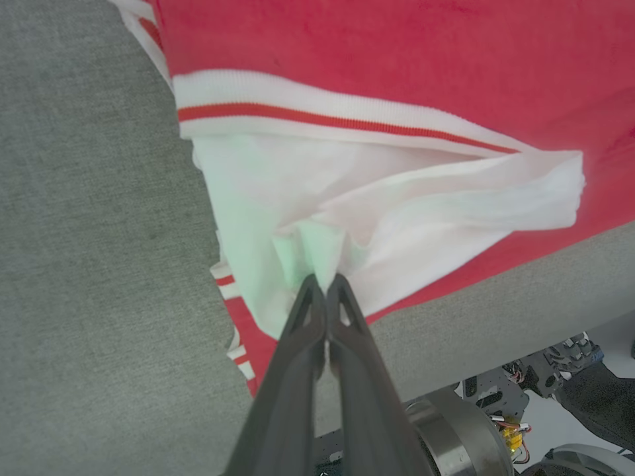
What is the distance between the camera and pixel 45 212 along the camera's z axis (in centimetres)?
13.3

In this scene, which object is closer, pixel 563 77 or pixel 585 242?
pixel 563 77

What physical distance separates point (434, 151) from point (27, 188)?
175 mm

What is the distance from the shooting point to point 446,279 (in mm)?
182

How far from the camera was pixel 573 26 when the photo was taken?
16.2 centimetres

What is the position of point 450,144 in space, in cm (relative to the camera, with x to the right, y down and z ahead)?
(6.5, -4.6, 15.8)

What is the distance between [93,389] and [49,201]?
9.3 cm

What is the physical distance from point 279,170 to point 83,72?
3.21 inches

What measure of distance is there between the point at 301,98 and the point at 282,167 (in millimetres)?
29

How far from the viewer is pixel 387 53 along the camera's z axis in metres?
0.14

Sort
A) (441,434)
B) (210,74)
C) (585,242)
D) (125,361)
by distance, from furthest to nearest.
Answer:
(441,434) → (585,242) → (125,361) → (210,74)

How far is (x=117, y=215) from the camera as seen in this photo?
14.0cm

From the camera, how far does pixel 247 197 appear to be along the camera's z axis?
0.425ft

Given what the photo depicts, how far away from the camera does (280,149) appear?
0.14 meters

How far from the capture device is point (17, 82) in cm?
12.1

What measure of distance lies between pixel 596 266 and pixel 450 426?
0.28m

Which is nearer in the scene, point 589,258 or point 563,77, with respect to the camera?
point 563,77

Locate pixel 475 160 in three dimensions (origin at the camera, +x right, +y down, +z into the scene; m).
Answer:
(0.080, -0.039, 0.162)

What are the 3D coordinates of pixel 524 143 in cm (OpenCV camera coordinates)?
(11.3, -5.2, 17.2)

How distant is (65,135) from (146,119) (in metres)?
0.03

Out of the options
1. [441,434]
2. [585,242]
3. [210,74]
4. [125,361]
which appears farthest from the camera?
[441,434]

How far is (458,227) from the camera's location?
156 mm

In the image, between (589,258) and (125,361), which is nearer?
(125,361)
